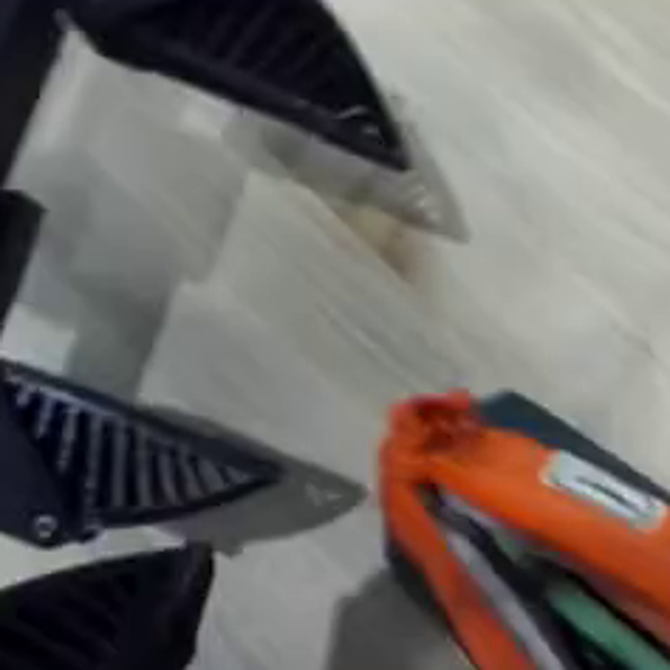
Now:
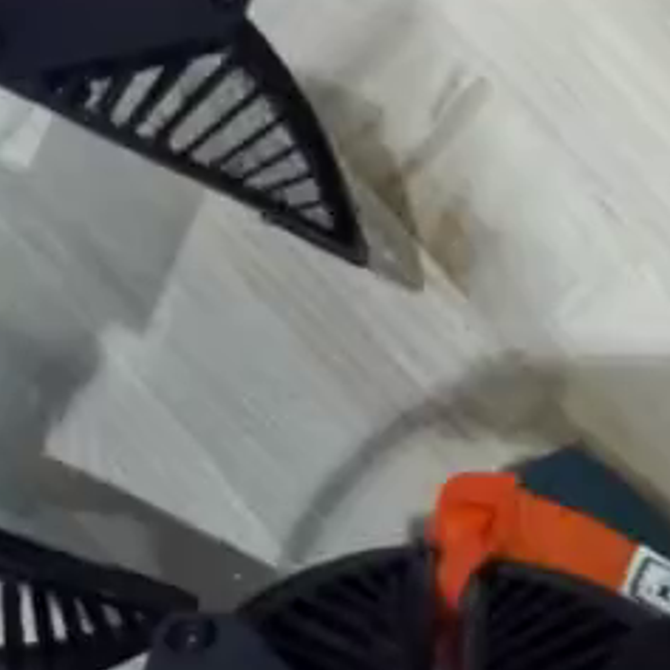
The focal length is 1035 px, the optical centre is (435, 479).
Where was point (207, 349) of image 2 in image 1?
[210, 348]
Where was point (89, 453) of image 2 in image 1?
hidden
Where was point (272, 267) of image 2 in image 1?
[259, 278]
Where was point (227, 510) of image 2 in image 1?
hidden
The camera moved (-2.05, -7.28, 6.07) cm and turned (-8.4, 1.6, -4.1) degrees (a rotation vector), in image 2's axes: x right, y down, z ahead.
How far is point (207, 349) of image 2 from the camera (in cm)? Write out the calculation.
Same point in image 1: (210, 348)
Lens distortion: small
With the camera's turn undone = (210, 348) rotated by (8.4, -1.6, 4.1) degrees = (188, 171)
Parallax in y = 171 - 349 = -178 px
Pixels from centre = 171 - 479 = -308 px
Depth = (focal length × move down - pixels from centre × move ahead) / parallax = (1035 × (-7.28) - (-308) × 6.07) / (-178) = (-7534.8 - (-1869.56)) / (-178) = -5665.24 / (-178) = 31.8 cm
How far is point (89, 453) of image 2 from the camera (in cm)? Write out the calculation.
Same point in image 1: hidden, so can't triangulate
Depth ≈ 32.3 cm
